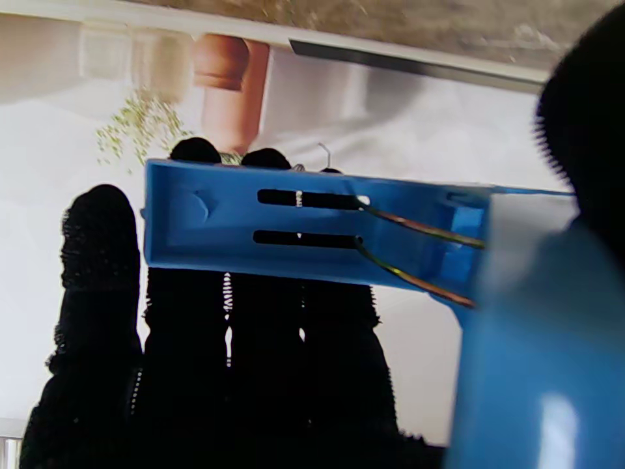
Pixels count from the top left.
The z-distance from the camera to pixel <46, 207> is 49 cm.
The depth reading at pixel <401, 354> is 58 cm.
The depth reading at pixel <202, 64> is 49 cm.
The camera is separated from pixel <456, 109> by 56 cm.
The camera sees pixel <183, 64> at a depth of 49 cm.
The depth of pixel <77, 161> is 49 cm.
